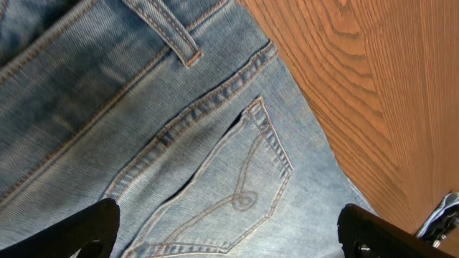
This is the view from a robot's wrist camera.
**Question:** Suppose you trimmed away the left half of the picture. Would most of the denim at (158,120) remain?
**Answer:** no

**Question:** Compared with the back pocket at (224,205), does the denim at (158,120) have more room between it and the photo's top edge?
**Answer:** no

